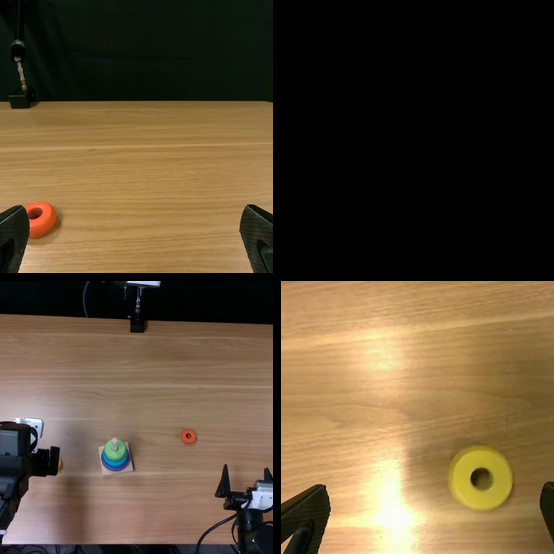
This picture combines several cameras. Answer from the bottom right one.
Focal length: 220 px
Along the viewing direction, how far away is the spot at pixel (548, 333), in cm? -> About 18.2 centimetres.
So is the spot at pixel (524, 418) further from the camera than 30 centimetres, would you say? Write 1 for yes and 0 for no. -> 0
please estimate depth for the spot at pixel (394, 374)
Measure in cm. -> About 19.7 centimetres.
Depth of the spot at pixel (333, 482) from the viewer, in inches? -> About 7.7 inches.
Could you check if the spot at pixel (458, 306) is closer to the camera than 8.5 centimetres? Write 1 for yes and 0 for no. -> 0
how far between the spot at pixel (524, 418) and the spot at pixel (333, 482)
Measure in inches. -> About 6.8 inches.
